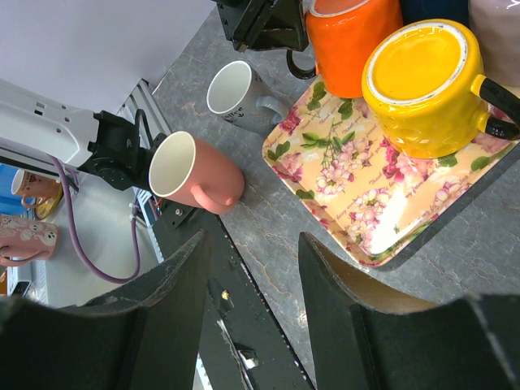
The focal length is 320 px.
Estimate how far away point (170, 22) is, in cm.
65.7
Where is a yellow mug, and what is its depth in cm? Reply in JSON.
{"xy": [425, 84], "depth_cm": 22.7}
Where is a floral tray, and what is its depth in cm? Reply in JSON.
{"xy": [372, 195], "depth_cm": 31.5}
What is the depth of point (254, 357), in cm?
34.5
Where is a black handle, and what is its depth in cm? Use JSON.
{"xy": [298, 73], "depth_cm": 36.3}
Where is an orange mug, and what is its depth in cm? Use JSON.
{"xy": [345, 28], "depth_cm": 27.1}
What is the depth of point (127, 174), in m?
0.439
